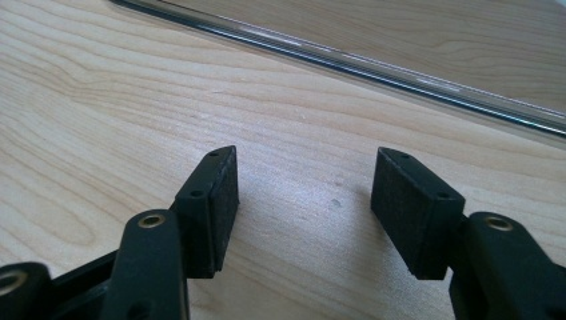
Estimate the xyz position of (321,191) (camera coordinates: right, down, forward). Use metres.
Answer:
(0.015, 0.011, 0.109)

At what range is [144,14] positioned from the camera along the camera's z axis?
0.528 feet

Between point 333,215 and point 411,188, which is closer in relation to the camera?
point 411,188

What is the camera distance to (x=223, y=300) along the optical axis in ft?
0.297

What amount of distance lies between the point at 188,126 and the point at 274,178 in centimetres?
4.4

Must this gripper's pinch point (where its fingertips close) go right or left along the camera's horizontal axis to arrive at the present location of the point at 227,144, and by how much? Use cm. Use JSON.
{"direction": "left", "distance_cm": 3.1}

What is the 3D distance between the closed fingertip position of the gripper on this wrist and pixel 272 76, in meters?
0.056

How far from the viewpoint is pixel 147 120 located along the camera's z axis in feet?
0.410

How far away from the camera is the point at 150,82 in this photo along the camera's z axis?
13.6 centimetres

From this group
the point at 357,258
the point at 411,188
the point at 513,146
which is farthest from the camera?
the point at 513,146

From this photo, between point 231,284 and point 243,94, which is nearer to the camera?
point 231,284

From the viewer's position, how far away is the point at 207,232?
68mm

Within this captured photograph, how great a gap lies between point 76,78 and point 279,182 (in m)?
0.112

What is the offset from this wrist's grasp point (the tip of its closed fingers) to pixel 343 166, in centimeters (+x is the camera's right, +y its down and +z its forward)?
(1.5, -0.6, 0.2)

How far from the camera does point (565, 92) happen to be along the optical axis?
0.429 feet

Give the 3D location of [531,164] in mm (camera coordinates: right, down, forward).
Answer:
(99, 1, 114)

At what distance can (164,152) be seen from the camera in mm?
117

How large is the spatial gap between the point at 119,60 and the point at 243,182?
0.308 feet

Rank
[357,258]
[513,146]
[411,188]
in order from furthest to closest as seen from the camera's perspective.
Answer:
[513,146], [357,258], [411,188]

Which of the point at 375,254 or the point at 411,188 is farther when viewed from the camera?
the point at 375,254

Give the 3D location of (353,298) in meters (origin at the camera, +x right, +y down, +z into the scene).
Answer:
(0.023, 0.043, 0.091)

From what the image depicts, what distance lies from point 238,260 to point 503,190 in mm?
102

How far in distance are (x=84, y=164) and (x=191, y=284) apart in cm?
6.6

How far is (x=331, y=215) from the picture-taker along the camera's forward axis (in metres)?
0.104

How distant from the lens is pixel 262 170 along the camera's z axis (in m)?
0.113

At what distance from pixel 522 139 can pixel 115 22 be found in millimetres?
207

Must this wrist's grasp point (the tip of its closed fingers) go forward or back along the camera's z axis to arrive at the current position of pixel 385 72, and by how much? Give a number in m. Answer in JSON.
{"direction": "forward", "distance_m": 0.025}
